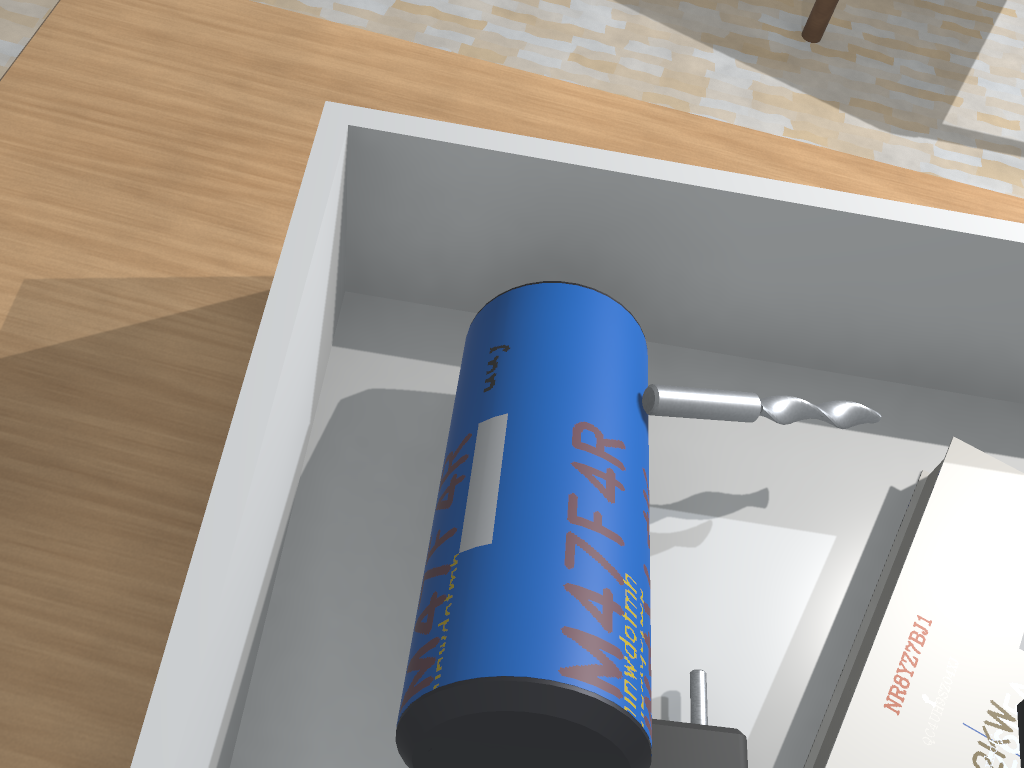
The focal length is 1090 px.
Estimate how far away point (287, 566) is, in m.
0.298
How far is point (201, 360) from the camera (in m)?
0.334
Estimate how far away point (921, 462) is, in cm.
34.7
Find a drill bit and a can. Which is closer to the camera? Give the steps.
Drill bit: at (750, 407), depth ≈ 29.1 cm
Can: at (539, 547), depth ≈ 23.1 cm
Compare the depths: 23.1 < 29.1
Closer: can
